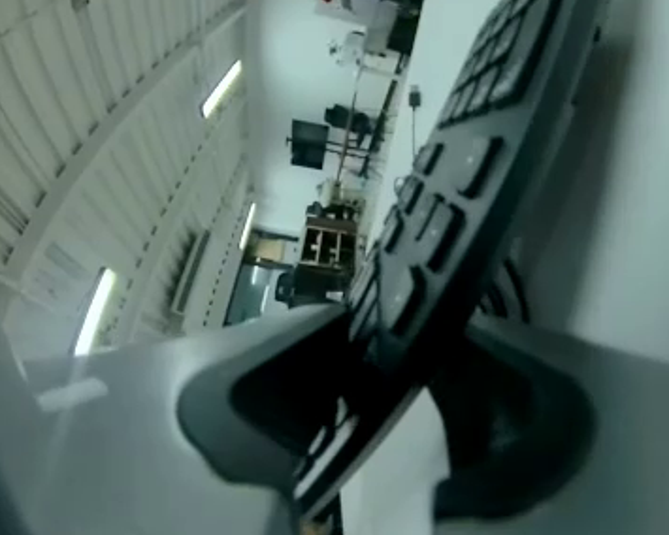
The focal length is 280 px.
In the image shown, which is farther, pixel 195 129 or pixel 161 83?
pixel 195 129

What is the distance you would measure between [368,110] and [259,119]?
2.189 m

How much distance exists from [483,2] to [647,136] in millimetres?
171

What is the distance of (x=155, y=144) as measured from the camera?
2913 millimetres

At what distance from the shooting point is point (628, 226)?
0.276 ft

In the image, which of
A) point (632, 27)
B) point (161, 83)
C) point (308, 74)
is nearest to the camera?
point (632, 27)

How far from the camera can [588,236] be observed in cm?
9.2

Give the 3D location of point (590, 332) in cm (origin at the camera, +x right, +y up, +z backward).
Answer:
(11.3, -3.9, -10.4)

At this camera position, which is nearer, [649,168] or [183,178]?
[649,168]

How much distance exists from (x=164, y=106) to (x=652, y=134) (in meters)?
3.851

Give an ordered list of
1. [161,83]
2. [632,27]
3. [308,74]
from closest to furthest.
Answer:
[632,27], [161,83], [308,74]

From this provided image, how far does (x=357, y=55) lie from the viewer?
8.892 feet

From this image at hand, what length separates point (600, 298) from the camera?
3.85 inches

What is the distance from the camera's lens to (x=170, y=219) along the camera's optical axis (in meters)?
3.631

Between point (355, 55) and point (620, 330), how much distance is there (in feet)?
11.864

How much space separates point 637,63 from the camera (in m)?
0.056

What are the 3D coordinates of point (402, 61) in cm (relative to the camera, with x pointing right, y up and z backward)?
(92.1, 296.2, -330.7)

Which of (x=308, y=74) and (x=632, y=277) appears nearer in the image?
(x=632, y=277)

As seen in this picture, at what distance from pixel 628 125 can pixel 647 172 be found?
0.023 m

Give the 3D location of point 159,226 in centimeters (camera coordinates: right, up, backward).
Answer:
(-229.3, 40.5, -355.2)

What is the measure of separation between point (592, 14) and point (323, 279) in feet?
9.546

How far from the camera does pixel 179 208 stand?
146.62 inches

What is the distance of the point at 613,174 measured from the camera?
7.9 cm
